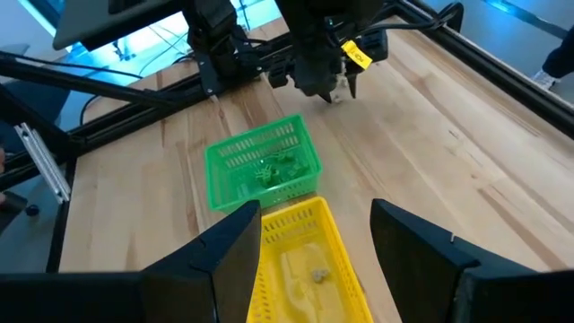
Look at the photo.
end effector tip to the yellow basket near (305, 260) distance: 26.6 centimeters
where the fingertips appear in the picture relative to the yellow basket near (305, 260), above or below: above
